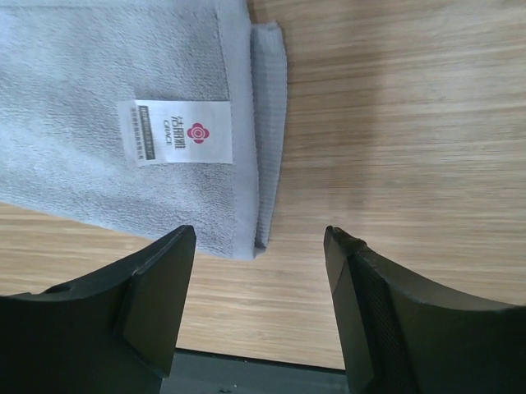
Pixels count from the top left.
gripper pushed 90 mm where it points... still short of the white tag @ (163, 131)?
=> No.
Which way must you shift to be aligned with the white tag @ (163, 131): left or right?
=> Left.
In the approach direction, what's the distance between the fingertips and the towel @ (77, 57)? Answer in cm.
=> 6.5 cm.
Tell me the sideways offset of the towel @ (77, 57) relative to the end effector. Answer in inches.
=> Left: 3.4 in.
